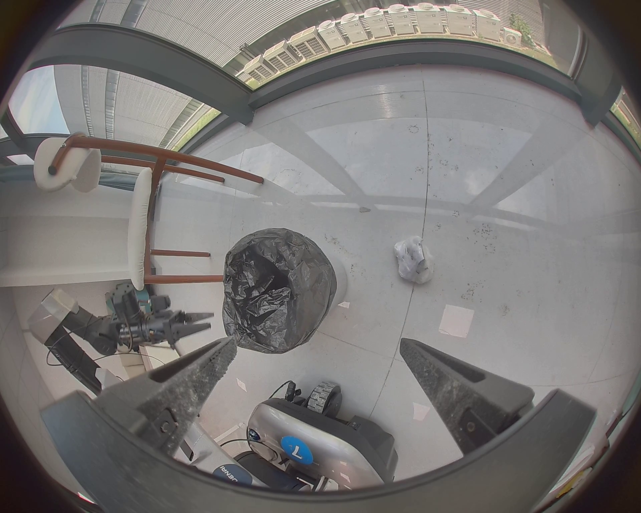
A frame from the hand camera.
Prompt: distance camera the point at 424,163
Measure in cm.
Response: 37.0

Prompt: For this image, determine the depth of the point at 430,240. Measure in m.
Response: 0.377

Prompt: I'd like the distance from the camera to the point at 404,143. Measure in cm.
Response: 39.1

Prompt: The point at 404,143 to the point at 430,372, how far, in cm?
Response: 52.3

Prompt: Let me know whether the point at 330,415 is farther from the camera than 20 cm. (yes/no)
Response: yes

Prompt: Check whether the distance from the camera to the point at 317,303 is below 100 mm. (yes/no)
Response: no

